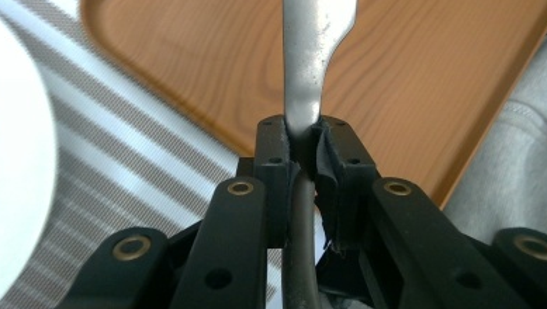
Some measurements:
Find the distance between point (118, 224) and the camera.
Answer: 7.4 in
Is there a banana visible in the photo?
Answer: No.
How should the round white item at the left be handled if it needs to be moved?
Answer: Gently, keeping it level.
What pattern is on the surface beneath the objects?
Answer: Grey and white stripes.
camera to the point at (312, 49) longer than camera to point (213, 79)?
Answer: no
